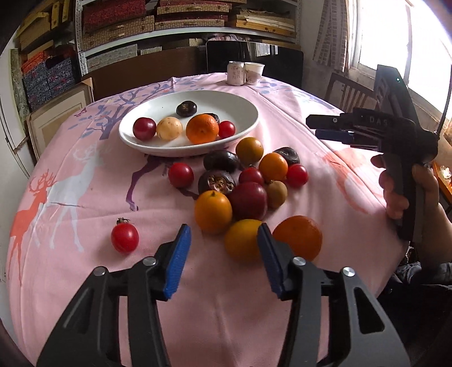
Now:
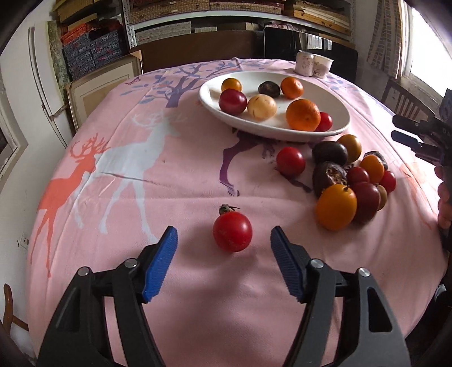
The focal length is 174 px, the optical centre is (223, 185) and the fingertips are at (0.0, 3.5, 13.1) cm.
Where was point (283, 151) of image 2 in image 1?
[172, 167]
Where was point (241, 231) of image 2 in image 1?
[127, 238]
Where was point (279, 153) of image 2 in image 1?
[169, 170]
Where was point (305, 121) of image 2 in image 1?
[200, 134]
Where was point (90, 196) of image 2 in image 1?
[44, 222]
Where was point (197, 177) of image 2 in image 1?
[111, 199]
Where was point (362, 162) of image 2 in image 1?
[261, 162]
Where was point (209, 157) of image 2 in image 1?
[122, 181]
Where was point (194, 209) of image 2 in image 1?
[107, 224]
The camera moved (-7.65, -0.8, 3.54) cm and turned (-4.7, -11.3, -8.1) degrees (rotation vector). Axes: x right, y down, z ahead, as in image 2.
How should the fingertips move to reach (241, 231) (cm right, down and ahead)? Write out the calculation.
In image 1: (127, 238)
Lens distortion: too large to triangulate
Depth by eye ~ 11.6 cm
Right of the camera = (x - centre x) * depth / focal length = (241 - 223) * 11.6 / 174 = 1.2 cm
Down from the camera = (y - centre y) * depth / focal length = (231 - 185) * 11.6 / 174 = 3.1 cm
Offset = (right, down, depth) - fingertips = (1.2, 3.1, 11.6) - (0.0, 3.5, 13.1) = (1.2, -0.4, -1.5) cm
Would closing now pinch that exact spot? yes
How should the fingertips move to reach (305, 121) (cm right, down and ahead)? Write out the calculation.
In image 1: (200, 134)
Lens distortion: too large to triangulate
Depth by eye ~ 18.8 cm
Right of the camera ~ 10.1 cm
Down from the camera ~ -8.0 cm
Offset = (right, down, depth) - fingertips = (10.1, -8.0, 18.8) - (0.0, 3.5, 13.1) = (10.1, -11.5, 5.7) cm
Would closing now pinch that exact spot? no
